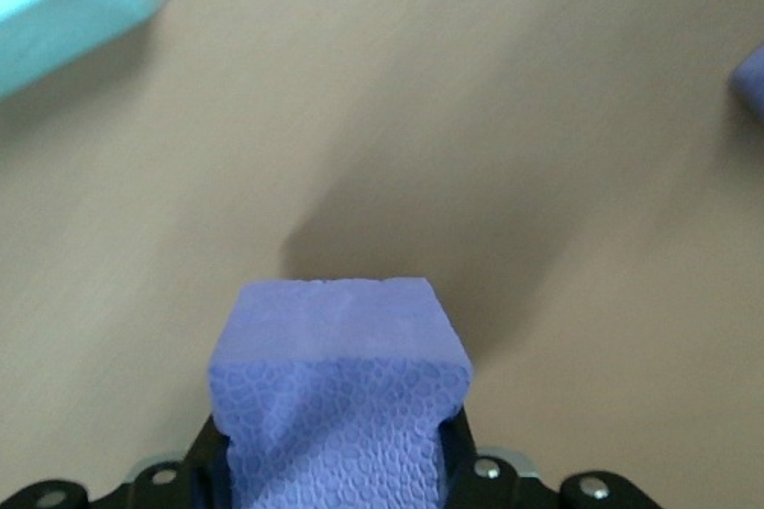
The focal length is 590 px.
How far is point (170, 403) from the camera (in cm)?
20.8
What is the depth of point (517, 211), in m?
0.199
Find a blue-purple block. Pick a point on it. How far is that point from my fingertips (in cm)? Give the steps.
Where the fingertips would meet: pixel (340, 414), depth ≈ 16.4 cm
Blue-purple block: pixel (337, 376), depth ≈ 13.3 cm
Ahead = object depth - fingertip depth = 13.3 - 16.4 = -3.1 cm
Right of the fingertips ≈ 0.1 cm
Down from the fingertips ≈ -2.0 cm
Total distance = √(ahead² + right² + down²) = √((-3.1)² + 0.1² + (-2.0)²) = 3.7 cm
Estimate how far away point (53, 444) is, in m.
0.209
